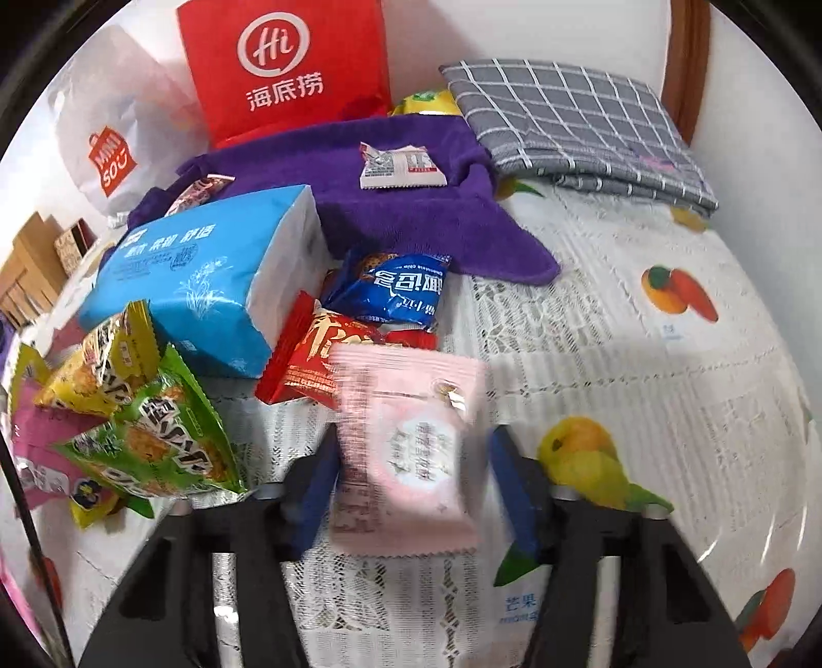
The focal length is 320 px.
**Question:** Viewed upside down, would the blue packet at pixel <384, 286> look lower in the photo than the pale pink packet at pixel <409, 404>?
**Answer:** yes

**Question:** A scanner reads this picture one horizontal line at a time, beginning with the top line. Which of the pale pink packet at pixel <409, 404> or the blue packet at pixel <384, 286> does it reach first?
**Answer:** the blue packet

